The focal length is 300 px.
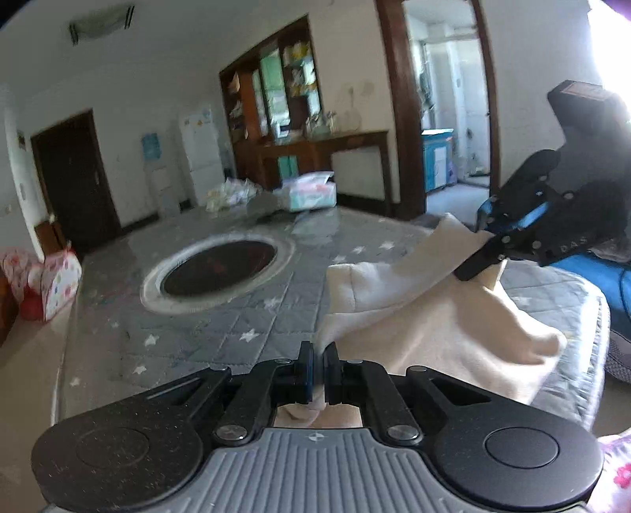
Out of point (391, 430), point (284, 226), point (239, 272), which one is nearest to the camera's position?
point (391, 430)

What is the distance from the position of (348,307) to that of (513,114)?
1.85 meters

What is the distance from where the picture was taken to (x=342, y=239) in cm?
52.8

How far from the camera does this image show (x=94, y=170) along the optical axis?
10.048ft

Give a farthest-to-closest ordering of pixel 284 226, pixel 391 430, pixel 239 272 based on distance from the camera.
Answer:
pixel 284 226
pixel 239 272
pixel 391 430

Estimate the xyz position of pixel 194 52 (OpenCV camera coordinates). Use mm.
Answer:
(-1857, -3376, 3147)

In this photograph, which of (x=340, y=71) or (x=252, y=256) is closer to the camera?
(x=252, y=256)

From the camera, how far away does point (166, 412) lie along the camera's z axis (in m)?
0.06

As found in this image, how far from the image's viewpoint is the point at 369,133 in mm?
2006

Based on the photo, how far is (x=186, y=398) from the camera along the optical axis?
75 mm

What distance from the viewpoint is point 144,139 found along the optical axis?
329.4 cm

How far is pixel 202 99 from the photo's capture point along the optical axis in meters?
3.55

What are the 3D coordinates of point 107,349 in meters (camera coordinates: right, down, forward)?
(-0.296, 0.101, 0.325)

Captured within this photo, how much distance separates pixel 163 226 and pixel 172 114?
12.290ft

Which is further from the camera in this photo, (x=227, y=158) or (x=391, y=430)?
(x=227, y=158)

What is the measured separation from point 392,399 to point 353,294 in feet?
0.40

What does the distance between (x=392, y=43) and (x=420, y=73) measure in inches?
62.58

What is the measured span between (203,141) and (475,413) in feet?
13.98

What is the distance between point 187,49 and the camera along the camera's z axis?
306.7 centimetres

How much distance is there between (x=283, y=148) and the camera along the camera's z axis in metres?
1.96

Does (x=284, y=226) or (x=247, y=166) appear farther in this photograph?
(x=247, y=166)

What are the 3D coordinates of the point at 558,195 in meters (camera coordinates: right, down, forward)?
(0.170, -0.058, 0.149)

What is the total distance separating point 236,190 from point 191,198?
3346mm
